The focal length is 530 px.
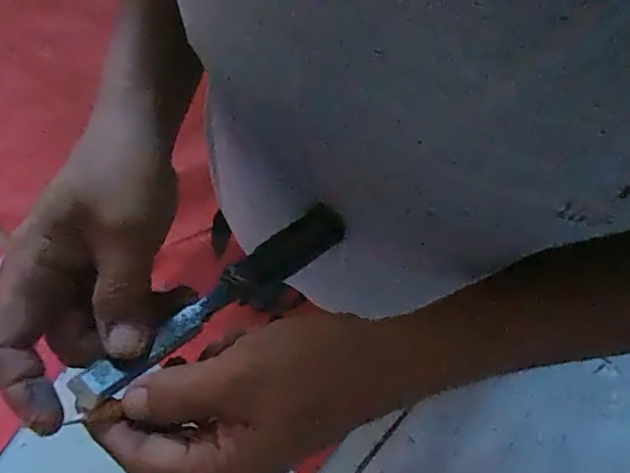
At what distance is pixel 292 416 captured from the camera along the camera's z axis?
229 mm

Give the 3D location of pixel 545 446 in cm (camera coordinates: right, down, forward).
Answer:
(27.5, 25.0, 63.4)

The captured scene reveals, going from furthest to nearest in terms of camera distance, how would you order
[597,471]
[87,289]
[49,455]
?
1. [49,455]
2. [597,471]
3. [87,289]

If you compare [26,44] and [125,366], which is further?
[26,44]

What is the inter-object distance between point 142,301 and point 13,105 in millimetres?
1547

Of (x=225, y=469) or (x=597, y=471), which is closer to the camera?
(x=225, y=469)

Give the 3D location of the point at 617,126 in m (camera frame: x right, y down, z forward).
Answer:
(0.116, -0.042, 0.204)

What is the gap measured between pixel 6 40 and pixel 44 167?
426 millimetres

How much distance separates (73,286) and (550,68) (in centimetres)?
23.8

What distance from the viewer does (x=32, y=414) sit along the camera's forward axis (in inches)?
9.26

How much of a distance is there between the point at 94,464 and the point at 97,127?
1.30 metres

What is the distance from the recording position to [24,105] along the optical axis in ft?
5.05

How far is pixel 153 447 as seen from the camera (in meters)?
0.24

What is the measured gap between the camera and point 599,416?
59.6 cm

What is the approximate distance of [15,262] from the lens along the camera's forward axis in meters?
0.25

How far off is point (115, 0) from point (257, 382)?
6.491 ft

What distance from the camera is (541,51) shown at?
0.613ft

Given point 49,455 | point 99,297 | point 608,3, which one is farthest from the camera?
point 49,455

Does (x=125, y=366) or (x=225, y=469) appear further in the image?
(x=125, y=366)

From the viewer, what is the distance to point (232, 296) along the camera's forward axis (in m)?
0.30

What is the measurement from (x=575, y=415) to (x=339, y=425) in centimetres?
50.7

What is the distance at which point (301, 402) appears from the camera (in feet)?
0.76

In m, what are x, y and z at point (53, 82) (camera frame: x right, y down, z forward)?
(-0.783, -0.460, 1.591)
